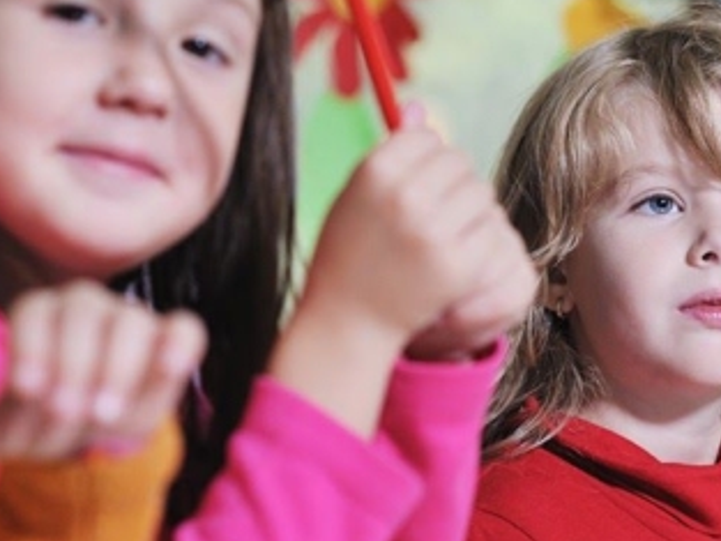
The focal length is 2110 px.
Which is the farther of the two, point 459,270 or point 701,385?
point 701,385

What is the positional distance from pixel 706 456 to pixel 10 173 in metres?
0.65

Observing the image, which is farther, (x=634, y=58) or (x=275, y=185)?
(x=634, y=58)

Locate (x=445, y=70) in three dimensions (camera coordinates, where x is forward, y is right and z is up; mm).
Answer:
(2776, 112, 263)

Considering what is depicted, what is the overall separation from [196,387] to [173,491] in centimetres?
5

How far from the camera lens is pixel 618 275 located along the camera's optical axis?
1.29 m

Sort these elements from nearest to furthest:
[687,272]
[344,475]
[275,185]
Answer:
[344,475], [275,185], [687,272]

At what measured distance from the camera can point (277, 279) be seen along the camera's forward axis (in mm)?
998

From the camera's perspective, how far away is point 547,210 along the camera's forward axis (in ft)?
4.35

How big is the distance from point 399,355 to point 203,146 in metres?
0.12

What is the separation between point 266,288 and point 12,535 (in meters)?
0.35

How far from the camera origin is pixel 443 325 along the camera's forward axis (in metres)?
0.83

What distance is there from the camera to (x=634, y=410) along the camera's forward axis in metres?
1.33

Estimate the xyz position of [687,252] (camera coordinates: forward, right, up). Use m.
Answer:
(1.27, 0.20, 0.01)

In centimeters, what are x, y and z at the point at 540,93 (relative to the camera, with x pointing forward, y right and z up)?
(139, 12, 12)

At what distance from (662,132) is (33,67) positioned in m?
0.56

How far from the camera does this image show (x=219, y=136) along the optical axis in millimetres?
865

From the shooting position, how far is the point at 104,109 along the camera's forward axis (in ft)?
2.72

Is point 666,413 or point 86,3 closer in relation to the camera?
point 86,3

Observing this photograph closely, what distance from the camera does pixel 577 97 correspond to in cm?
133

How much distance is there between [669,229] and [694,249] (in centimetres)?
2

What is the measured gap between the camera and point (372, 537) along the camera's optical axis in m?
0.76

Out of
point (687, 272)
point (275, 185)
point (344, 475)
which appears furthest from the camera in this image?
point (687, 272)
